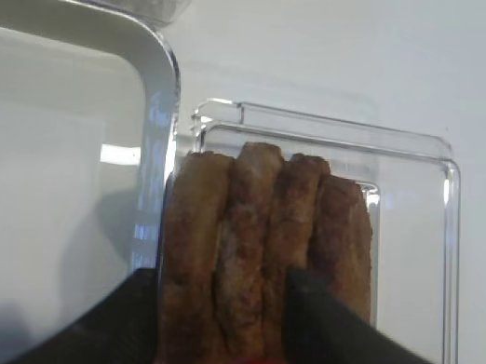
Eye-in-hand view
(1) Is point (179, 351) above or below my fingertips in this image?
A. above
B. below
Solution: B
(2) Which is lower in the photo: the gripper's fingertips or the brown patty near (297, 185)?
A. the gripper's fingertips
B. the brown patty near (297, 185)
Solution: A
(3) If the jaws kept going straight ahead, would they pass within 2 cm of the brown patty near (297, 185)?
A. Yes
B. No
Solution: B
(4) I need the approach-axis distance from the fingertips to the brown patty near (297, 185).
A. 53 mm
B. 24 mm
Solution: A
